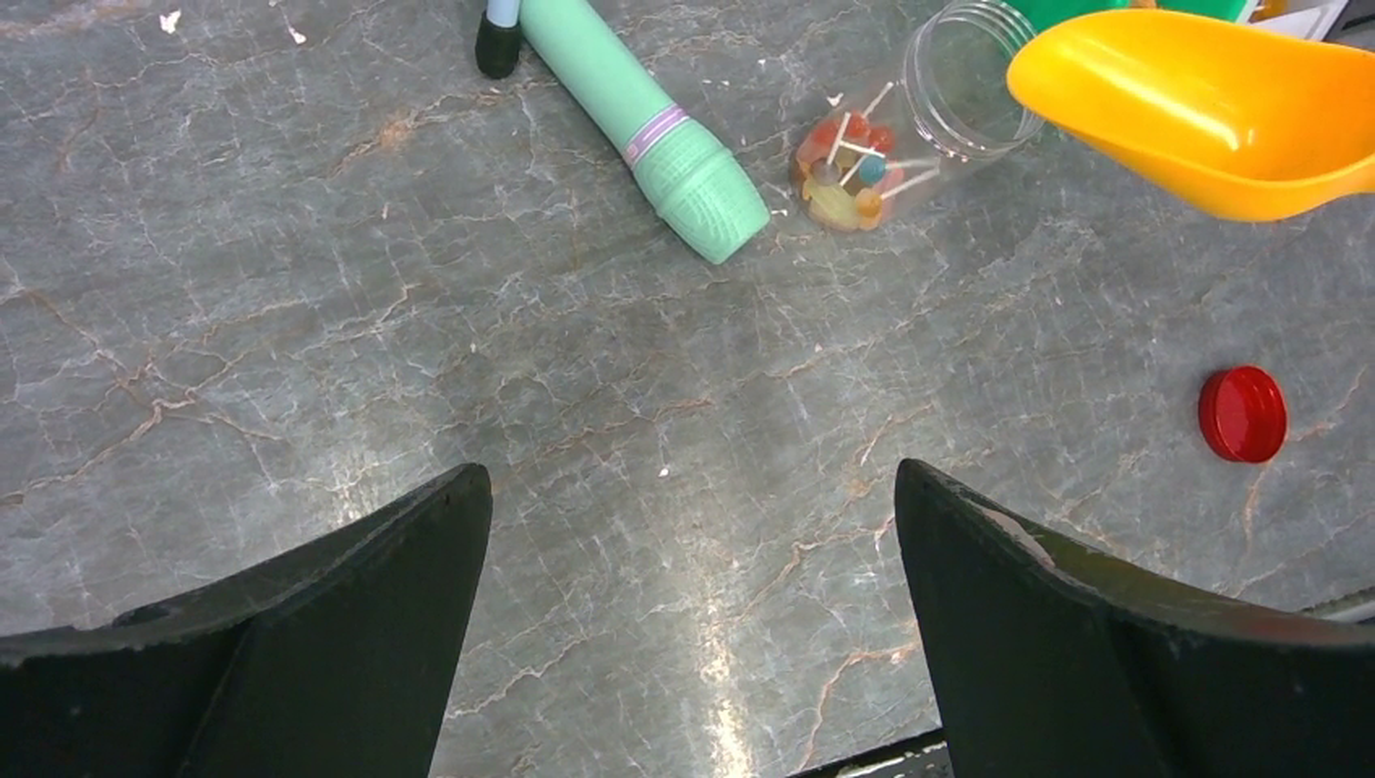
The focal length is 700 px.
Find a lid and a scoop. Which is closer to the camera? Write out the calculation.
Lid: at (1244, 417), depth ≈ 45.6 cm
Scoop: at (1225, 106), depth ≈ 24.4 cm
Depths: 24.4 < 45.6
Closer to the camera: scoop
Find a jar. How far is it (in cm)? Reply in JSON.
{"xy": [923, 122], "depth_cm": 27.6}
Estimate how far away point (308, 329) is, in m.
0.299
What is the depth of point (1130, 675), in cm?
6.8
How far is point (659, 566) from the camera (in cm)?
33.7
